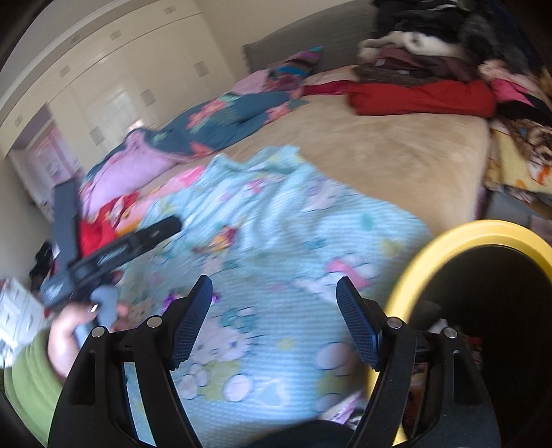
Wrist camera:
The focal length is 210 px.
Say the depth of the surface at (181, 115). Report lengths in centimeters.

94.3

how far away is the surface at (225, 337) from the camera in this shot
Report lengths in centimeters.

20.5

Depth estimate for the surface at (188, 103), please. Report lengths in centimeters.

226.0

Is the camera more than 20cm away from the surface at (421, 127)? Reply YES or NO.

YES

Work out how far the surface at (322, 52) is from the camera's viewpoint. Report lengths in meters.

1.077

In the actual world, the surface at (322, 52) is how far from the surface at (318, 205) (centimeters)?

143.9

